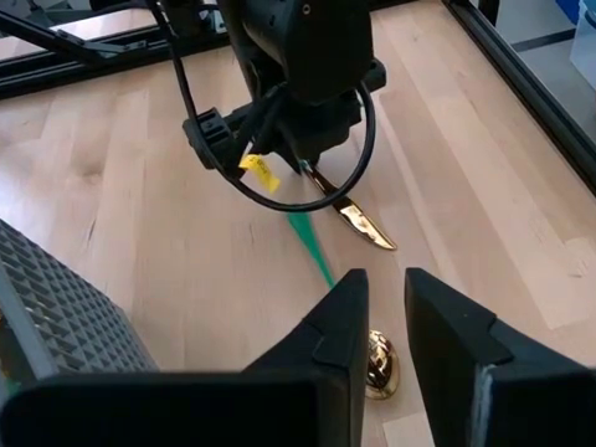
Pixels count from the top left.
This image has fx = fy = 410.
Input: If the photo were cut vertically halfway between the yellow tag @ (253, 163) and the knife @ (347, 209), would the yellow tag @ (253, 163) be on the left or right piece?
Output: Left.
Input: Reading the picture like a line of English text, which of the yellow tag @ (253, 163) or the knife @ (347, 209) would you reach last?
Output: The knife.
